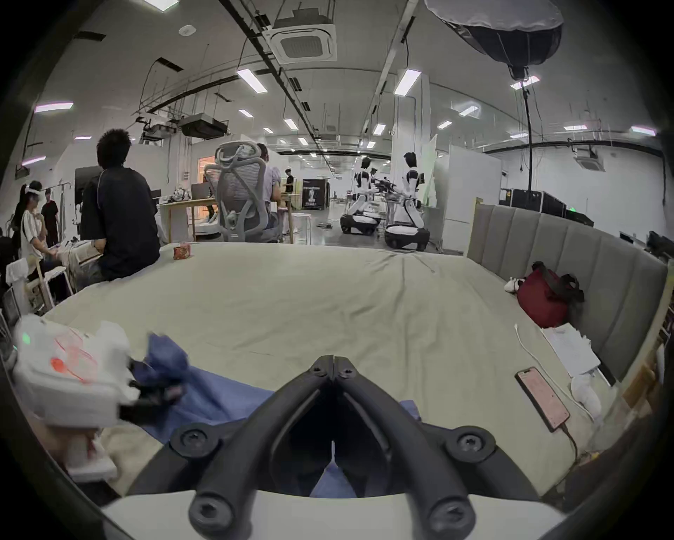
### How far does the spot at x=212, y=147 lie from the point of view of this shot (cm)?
roughly 455 cm

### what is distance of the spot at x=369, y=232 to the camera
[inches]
roughly 136 in

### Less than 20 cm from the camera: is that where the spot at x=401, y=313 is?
no

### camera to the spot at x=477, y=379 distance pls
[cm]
roughly 27 cm

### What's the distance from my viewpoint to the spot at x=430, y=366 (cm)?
roughly 32 cm

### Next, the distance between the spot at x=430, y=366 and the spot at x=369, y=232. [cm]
roughly 327 cm

